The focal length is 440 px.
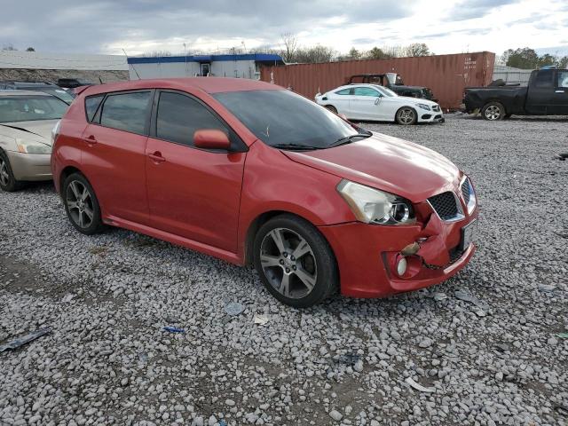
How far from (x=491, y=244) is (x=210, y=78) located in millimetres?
3281

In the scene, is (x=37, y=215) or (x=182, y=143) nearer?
(x=182, y=143)

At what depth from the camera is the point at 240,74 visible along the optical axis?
4069 cm

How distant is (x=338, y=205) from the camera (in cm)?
293

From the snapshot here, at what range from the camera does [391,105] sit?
1541 centimetres

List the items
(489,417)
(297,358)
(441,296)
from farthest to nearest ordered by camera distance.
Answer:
(441,296), (297,358), (489,417)

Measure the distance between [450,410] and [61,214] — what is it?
17.6 ft

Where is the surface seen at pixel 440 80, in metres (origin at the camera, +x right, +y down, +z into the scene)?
(7.43, -6.29, 20.84)

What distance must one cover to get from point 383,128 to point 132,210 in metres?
11.9

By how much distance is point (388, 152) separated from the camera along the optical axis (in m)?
3.67

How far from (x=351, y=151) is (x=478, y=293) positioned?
5.01 ft

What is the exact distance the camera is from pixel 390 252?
2.93 m

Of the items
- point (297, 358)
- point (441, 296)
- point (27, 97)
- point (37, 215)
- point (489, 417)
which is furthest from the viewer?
point (27, 97)

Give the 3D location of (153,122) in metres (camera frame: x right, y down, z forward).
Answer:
(-1.19, -0.83, 4.02)

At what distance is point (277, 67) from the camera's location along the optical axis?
82.0 ft

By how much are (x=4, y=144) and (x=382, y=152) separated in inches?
239

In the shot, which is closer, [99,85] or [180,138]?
[180,138]

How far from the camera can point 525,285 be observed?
3.63m

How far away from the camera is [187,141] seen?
3.75m

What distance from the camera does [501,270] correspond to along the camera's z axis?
3.91 metres

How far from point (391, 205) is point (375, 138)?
1.46m

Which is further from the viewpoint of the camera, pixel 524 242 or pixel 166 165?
pixel 524 242

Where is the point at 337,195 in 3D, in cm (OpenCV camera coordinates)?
(36, -12, 295)
